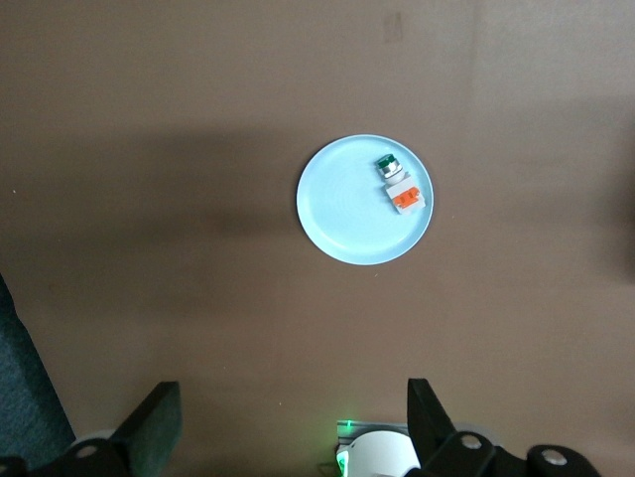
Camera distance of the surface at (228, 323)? From where the picture was taken, the surface at (228, 323) is about 64.8 centimetres away.
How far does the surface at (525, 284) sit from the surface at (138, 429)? The segment joining the surface at (138, 429) and the surface at (525, 284) has a length of 56.7 centimetres.
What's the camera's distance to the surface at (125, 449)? The range from the camera to the surface at (125, 449) is 11.1 centimetres.
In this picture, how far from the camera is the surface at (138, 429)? From where the picture was taken, the surface at (138, 429) is about 11.5 centimetres away.
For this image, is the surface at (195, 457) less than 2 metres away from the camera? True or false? true
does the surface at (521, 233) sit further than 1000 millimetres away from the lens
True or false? false
